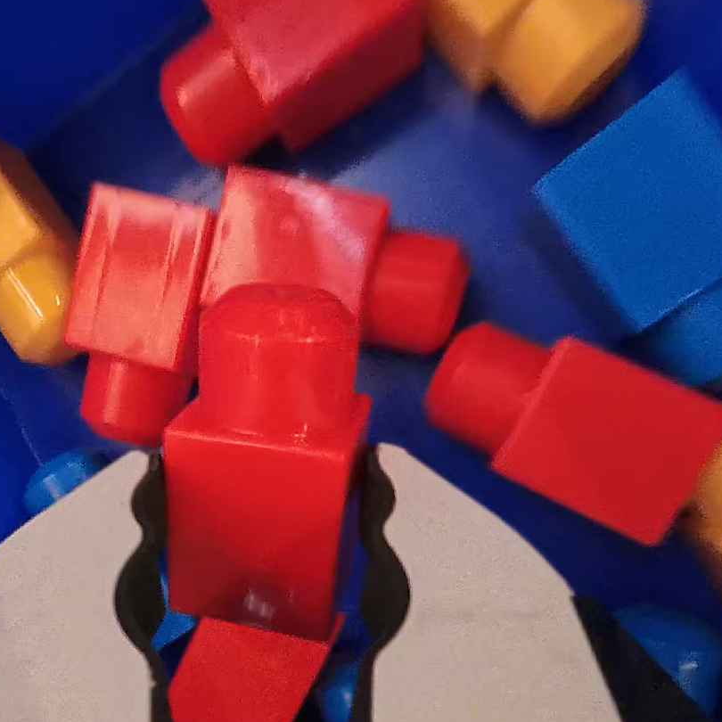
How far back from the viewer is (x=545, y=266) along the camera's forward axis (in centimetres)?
19.3

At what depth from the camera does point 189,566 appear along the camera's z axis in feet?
0.397

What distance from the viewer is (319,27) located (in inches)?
6.79

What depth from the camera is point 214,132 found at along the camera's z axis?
7.13 inches

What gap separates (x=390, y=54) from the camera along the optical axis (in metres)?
0.186

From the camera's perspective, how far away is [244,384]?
0.380ft

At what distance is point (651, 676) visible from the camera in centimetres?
8.0

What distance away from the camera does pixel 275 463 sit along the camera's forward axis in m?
0.116

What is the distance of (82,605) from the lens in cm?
8.1

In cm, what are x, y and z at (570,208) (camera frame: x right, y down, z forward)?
(4.0, -2.8, 16.4)
